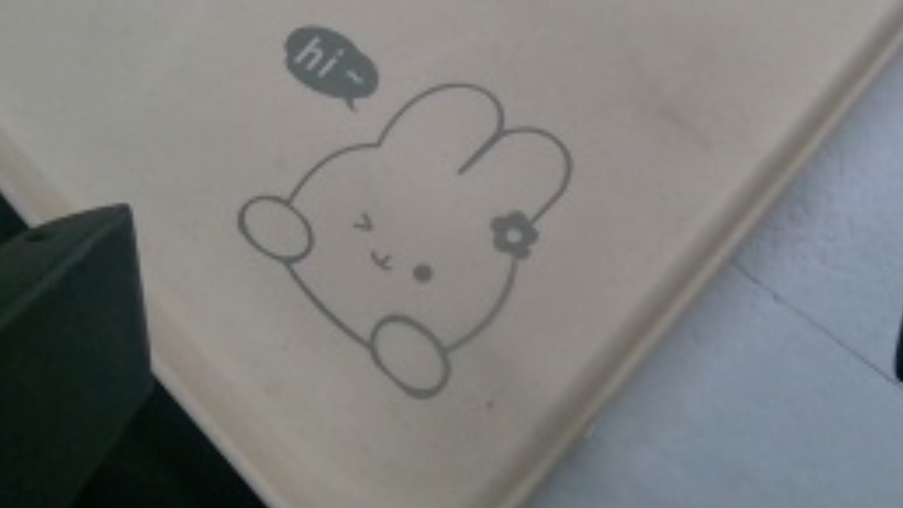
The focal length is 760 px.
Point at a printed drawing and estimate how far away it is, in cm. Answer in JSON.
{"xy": [404, 229], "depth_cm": 18.7}
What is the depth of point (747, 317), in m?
0.173
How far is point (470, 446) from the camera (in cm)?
16.2
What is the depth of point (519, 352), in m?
0.171
